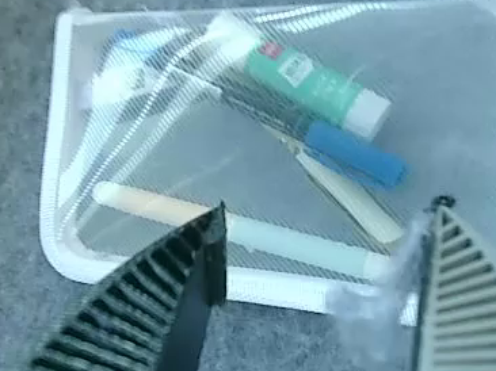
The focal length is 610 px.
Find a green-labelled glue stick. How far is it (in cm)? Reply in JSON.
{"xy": [323, 91], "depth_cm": 26.5}
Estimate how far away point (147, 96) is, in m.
0.30
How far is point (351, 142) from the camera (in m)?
0.26
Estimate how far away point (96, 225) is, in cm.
29.7
